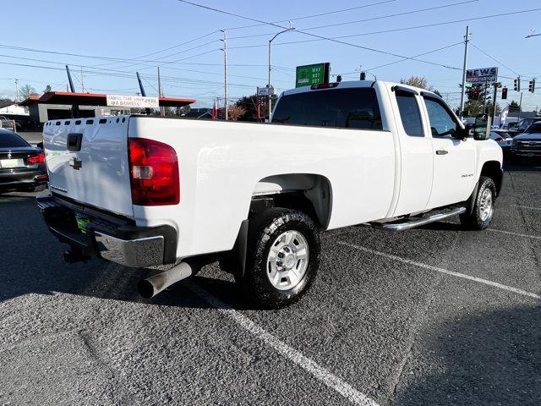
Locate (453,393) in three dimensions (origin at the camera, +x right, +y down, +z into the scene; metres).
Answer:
(1.09, 1.14, 2.53)

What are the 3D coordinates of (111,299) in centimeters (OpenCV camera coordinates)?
(-144, 87, 382)

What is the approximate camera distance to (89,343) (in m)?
3.07

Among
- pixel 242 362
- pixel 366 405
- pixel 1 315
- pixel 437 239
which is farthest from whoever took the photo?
pixel 437 239

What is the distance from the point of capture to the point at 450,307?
3.71m

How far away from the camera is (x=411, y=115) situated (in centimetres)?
485

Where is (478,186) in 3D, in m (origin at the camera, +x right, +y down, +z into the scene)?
(3.01, -0.24, 6.13)

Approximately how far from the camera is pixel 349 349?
2992 millimetres

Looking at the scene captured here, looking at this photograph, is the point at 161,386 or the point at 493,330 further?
the point at 493,330

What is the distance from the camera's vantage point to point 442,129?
214 inches

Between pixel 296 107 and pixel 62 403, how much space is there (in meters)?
4.10

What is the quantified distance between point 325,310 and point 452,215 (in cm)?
280

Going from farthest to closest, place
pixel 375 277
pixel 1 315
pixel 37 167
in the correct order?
pixel 37 167, pixel 375 277, pixel 1 315

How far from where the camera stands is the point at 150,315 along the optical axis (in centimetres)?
350

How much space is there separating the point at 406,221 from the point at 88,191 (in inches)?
138

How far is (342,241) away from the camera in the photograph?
574cm

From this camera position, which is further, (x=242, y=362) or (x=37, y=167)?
(x=37, y=167)

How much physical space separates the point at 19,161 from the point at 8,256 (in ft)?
13.3

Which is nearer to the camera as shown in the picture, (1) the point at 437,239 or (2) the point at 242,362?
(2) the point at 242,362

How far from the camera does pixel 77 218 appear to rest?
10.9ft

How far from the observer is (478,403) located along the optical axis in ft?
7.97

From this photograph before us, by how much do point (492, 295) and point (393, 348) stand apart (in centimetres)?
156

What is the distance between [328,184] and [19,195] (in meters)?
8.10
